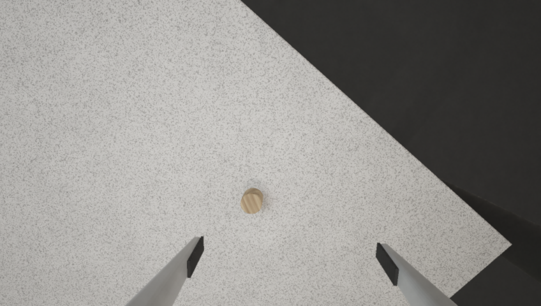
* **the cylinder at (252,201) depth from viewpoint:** 39.7 cm
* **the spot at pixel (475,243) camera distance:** 42.1 cm
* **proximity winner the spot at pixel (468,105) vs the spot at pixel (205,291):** the spot at pixel (205,291)
